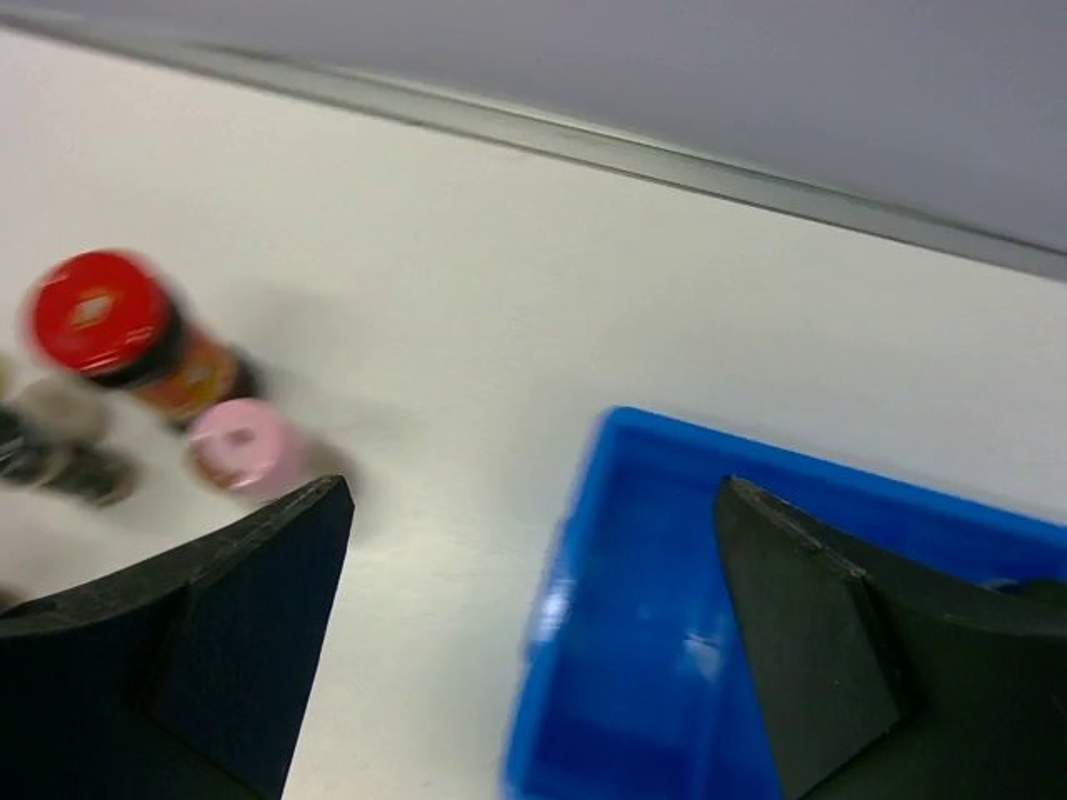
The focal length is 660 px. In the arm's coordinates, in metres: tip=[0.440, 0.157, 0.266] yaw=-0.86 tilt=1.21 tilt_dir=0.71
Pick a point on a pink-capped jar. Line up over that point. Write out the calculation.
Pink-capped jar: at (245, 449)
Where the gripper would land: (535, 584)
Gap right in the picture ≈ -0.140 m
Gap up in the picture ≈ 0.056 m
Picture right, in the arm's axes = (cos(yaw), sin(yaw)) = (cos(-0.86), sin(-0.86)) = (0.652, -0.758)
Picture up, in the arm's axes = (-sin(yaw), cos(yaw)) = (0.758, 0.652)
Move = gap right × picture right + gap up × picture up = -0.140 × (0.652, -0.758) + 0.056 × (0.758, 0.652) = (-0.049, 0.143) m
New position = tip + move = (0.440, 0.157) + (-0.049, 0.143) = (0.391, 0.300) m
Distance to move = √((-0.049)² + 0.143²) = 0.151 m
Lined up before moving (within 0.02 m)? 0.151 ≥ 0.02, so no
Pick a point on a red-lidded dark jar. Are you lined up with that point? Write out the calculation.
Red-lidded dark jar: at (109, 324)
Where the gripper would land: (535, 584)
Gap right in the picture ≈ -0.203 m
Gap up in the picture ≈ 0.110 m
Picture right, in the arm's axes = (cos(yaw), sin(yaw)) = (cos(-0.86), sin(-0.86)) = (0.652, -0.758)
Picture up, in the arm's axes = (-sin(yaw), cos(yaw)) = (0.758, 0.652)
Move = gap right × picture right + gap up × picture up = -0.203 × (0.652, -0.758) + 0.110 × (0.758, 0.652) = (-0.049, 0.226) m
New position = tip + move = (0.440, 0.157) + (-0.049, 0.226) = (0.391, 0.383) m
Distance to move = √((-0.049)² + 0.226²) = 0.231 m
Lined up (within 0.02 m)? 0.231 ≥ 0.02, so no
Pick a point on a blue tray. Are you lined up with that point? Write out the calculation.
Blue tray: at (639, 709)
Where the gripper would land: (535, 584)
Gap right in the picture ≈ 0.059 m
Gap up in the picture ≈ -0.069 m
Picture right, in the arm's axes = (cos(yaw), sin(yaw)) = (cos(-0.86), sin(-0.86)) = (0.652, -0.758)
Picture up, in the arm's axes = (-sin(yaw), cos(yaw)) = (0.758, 0.652)
Move = gap right × picture right + gap up × picture up = 0.059 × (0.652, -0.758) + (-0.069) × (0.758, 0.652) = (-0.014, -0.090) m
New position = tip + move = (0.440, 0.157) + (-0.014, -0.090) = (0.426, 0.067) m
Distance to move = √((-0.014)² + (-0.090)²) = 0.091 m
Lined up (within 0.02 m)? 0.091 ≥ 0.02, so no
